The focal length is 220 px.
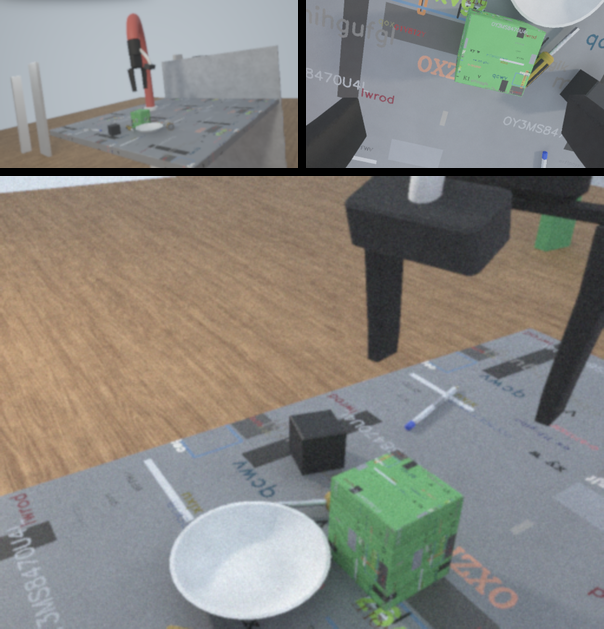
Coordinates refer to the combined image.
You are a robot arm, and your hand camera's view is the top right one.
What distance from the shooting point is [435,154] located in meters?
0.334

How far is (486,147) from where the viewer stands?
327mm

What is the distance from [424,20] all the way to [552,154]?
0.269m

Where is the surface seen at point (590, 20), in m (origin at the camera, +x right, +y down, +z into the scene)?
(0.162, -0.076, 0.249)

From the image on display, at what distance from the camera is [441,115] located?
307 millimetres

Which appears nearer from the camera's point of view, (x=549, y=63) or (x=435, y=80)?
(x=549, y=63)

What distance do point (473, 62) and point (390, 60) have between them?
129 mm

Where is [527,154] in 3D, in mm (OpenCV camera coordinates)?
(110, 107, 329)

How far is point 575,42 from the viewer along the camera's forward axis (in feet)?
0.851

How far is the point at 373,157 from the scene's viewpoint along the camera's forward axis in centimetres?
34.0

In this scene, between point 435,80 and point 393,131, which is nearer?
point 435,80

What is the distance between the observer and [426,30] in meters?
0.261

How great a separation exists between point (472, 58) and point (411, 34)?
10.5 centimetres

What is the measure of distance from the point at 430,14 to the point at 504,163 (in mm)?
246

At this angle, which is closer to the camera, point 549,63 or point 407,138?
point 549,63

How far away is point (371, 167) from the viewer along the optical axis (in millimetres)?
348

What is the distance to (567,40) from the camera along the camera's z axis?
0.247 meters
